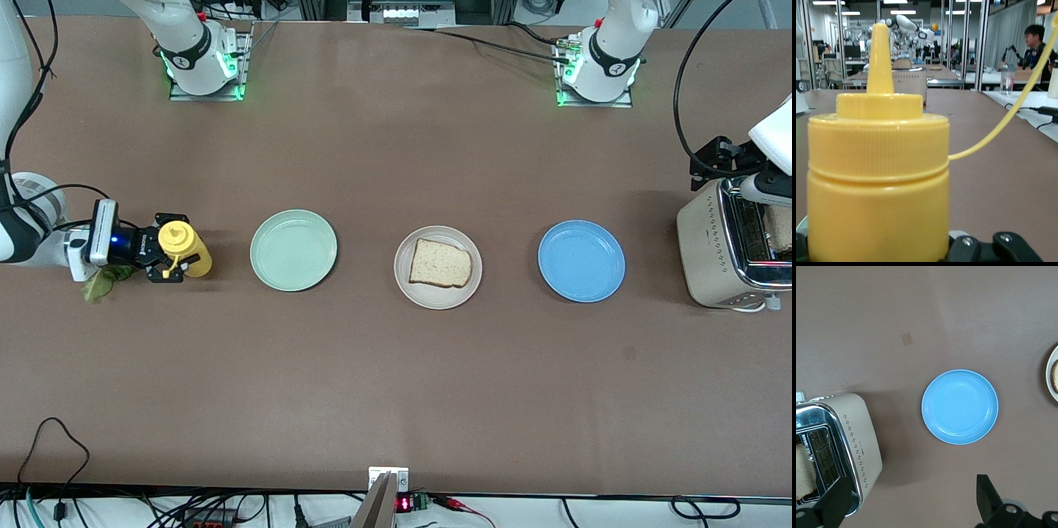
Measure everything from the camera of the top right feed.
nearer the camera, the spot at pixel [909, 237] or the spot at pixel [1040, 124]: the spot at pixel [909, 237]
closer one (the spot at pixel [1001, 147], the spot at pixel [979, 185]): the spot at pixel [979, 185]
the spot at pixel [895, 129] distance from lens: 8.0 centimetres
